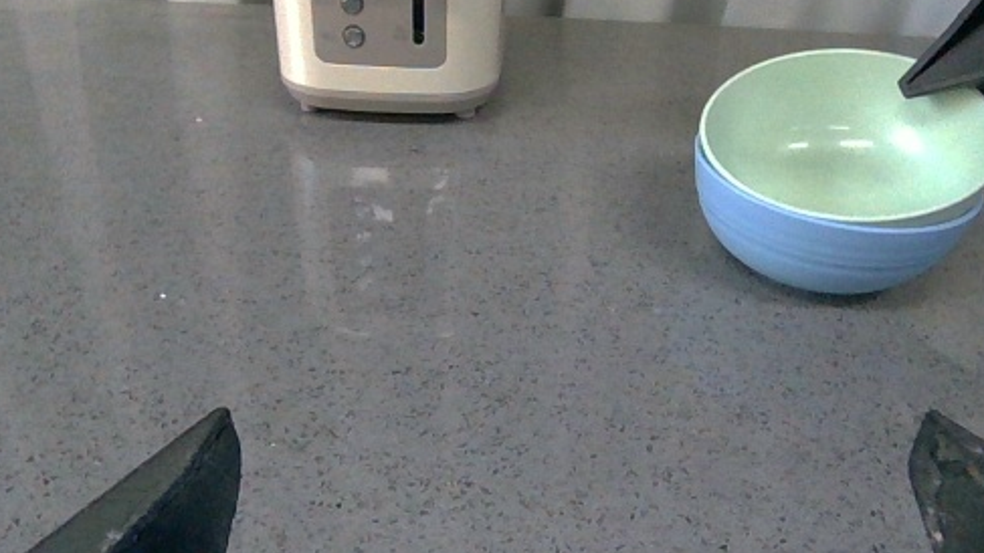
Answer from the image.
1. I need the distance between the fingertips and the green bowl near [813, 132]. (in m)
Distance is 0.389 metres.
2. Exercise: find the lateral displacement from the fingertips to the blue bowl near [809, 253]. (in m)
Just about 0.130 metres right.
